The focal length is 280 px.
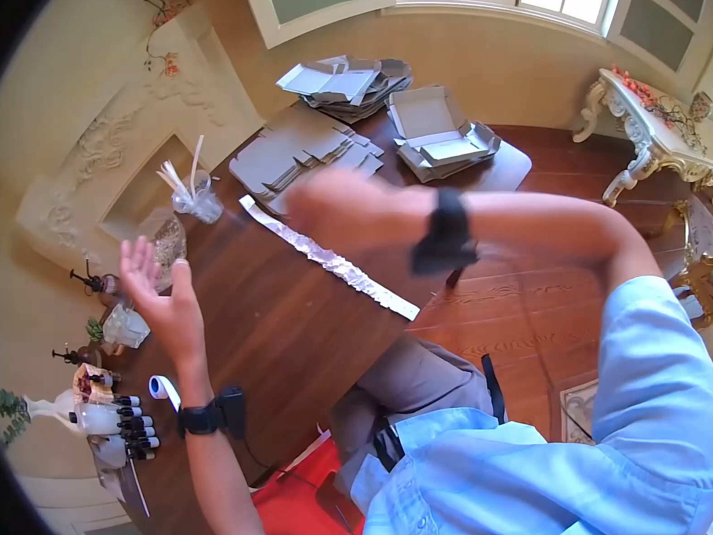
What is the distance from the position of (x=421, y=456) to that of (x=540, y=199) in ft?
1.16

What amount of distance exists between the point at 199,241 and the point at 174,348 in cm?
37.0

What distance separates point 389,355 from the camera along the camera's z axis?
0.49 meters

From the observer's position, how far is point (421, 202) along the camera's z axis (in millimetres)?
244

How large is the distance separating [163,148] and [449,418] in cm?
142.8

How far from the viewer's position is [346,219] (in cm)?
25.9

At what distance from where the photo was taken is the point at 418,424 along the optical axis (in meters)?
0.41

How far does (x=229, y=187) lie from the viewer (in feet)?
1.91

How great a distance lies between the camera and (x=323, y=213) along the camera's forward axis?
26.3 cm

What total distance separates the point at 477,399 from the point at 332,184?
1.416 feet

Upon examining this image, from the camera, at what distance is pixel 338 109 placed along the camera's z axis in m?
0.55

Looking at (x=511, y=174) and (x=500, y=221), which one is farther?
(x=511, y=174)

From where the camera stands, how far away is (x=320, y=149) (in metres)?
0.52

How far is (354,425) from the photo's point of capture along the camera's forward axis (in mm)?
496

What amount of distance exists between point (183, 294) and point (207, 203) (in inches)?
12.90

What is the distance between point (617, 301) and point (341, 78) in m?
0.69

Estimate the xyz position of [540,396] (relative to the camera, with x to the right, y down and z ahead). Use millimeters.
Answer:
(792, 579, 938)

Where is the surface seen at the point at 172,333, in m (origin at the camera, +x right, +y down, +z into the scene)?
(-0.198, 0.070, 0.245)

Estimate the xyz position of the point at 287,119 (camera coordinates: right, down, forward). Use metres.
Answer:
(-0.175, -0.351, 0.590)
